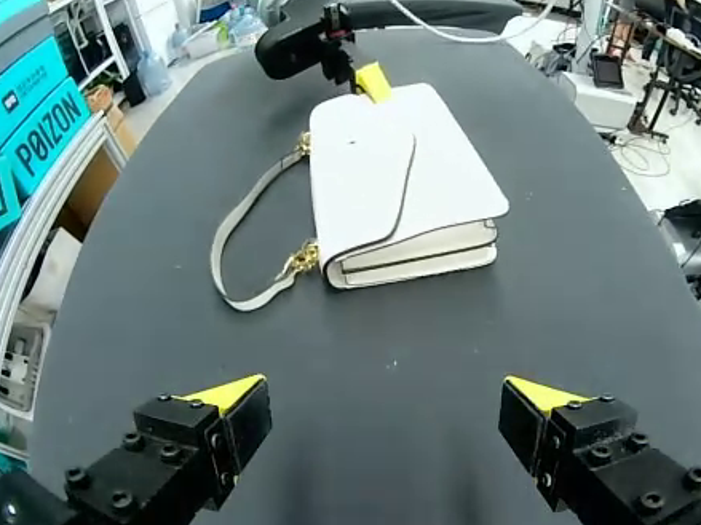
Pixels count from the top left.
whats closer to the camera pixel (312,294) or pixel (435,56)
Answer: pixel (312,294)
What is the distance between the camera and pixel (190,232)? Answer in centimetres. Number only.
Answer: 32.6
How far is pixel (144,174) from me, looking through this camera? Answer in centimetres. Number only.
Answer: 41.4
how far away is pixel (171,98) from the camera in this shot
Answer in centimetres. Number only.
Answer: 259.9
Need the farther of pixel (265,308) and pixel (155,37) from the camera.
Answer: pixel (155,37)
distance from pixel (171,98) to pixel (190,232)? Answer in centimetres. Number only.
Answer: 313.8
